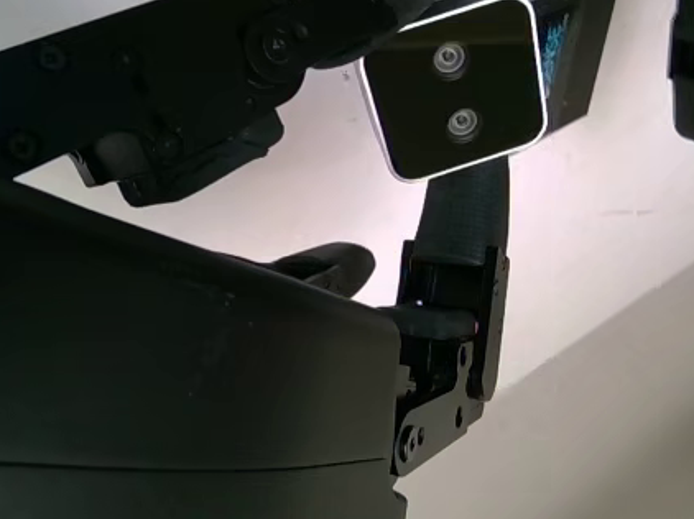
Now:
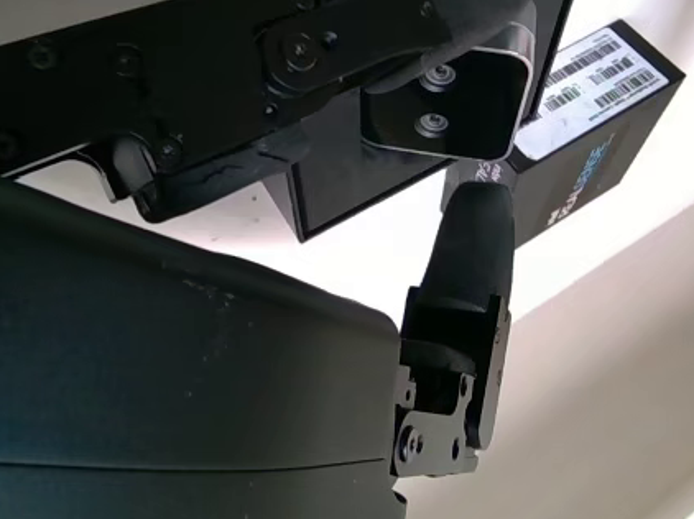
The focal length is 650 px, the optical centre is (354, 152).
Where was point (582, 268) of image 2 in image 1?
[580, 317]
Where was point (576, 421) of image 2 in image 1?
[586, 488]
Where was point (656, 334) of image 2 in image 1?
[666, 397]
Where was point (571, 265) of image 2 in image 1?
[567, 305]
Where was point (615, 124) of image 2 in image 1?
[564, 0]
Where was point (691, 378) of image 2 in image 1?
out of view
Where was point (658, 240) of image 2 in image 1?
[658, 302]
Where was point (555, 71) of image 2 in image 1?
out of view
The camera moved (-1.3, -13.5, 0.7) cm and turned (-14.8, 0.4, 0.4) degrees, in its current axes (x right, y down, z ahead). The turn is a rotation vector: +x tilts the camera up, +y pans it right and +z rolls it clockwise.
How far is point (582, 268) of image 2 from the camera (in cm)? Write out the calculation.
In image 1: (580, 317)
Lens distortion: small
With the camera's turn undone = (580, 317) rotated by (14.8, -0.4, -0.4) degrees = (569, 144)
Disparity in y = 144 − 268 = -124 px
Pixels from centre = 144 − 152 = -8 px
Depth = (focal length × move down − pixels from centre × move ahead) ÷ disparity = (650 × (-13.5) − (-8) × 0.7) ÷ (-124) = (-8775 − (-5.6)) ÷ (-124) = -8769.4 ÷ (-124) = 70.7 cm
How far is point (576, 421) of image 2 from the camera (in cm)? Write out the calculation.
In image 1: (586, 488)
Lens distortion: small
With the camera's turn undone = (586, 488) rotated by (14.8, -0.4, -0.4) degrees = (562, 295)
Disparity in y = 295 − 421 = -126 px
Pixels from centre = 295 − 152 = 143 px
Depth = (focal length × move down − pixels from centre × move ahead) ÷ disparity = (650 × (-13.5) − 143 × 0.7) ÷ (-126) = (-8775 − 100.1) ÷ (-126) = -8875.1 ÷ (-126) = 70.4 cm
